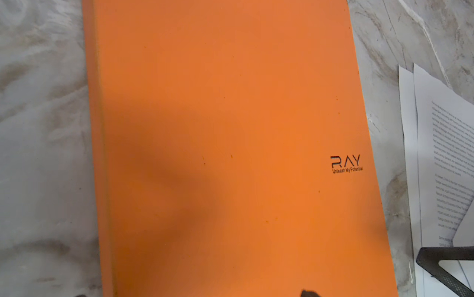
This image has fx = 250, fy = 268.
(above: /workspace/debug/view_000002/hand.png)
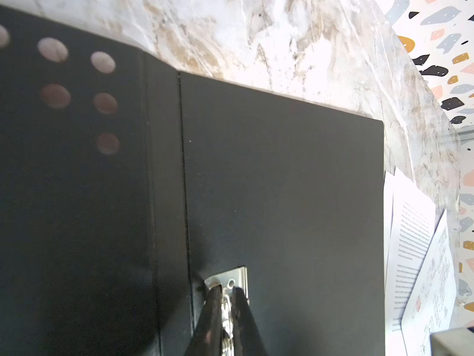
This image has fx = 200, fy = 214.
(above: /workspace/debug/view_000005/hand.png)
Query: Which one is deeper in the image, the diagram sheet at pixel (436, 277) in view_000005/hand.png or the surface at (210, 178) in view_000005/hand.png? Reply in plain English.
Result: The diagram sheet at pixel (436, 277) in view_000005/hand.png.
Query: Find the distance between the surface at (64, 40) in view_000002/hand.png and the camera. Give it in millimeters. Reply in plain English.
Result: Roughly 121 millimetres from the viewpoint.
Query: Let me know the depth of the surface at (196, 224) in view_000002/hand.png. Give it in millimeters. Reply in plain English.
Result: That's 132 millimetres.
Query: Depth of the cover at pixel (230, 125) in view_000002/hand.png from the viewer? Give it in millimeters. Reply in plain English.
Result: Maybe 159 millimetres.
